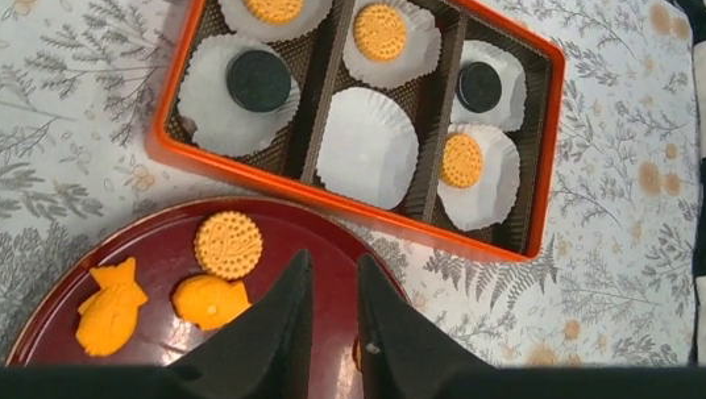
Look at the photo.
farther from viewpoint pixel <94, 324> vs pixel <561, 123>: pixel <561, 123>
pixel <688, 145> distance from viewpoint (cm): 68.4
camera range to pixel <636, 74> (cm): 65.4
